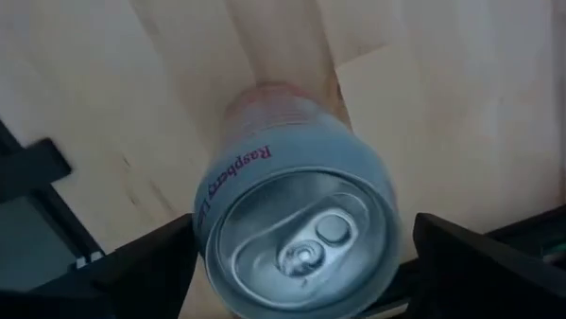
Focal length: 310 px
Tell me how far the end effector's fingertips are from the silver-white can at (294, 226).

About 25 millimetres.

